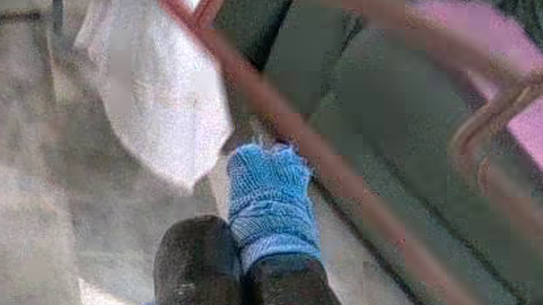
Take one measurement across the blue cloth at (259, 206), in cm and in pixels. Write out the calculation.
Physical size ≈ 1.5 cm
Edges: (229, 210), (310, 200)
Size in the image = √((310 - 229)² + (210 - 200)²) = 82 px
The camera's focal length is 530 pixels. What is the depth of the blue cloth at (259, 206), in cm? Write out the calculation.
Depth = focal length × physical size / size in the image = 530 × 1.5 / 82 = 9.7 cm
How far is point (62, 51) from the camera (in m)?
1.189
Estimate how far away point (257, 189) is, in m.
0.097
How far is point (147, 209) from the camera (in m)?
1.019
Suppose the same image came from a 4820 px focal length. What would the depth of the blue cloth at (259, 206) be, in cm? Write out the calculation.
Depth = focal length × physical size / size in the image = 4820 × 1.5 / 82 = 88.2 cm
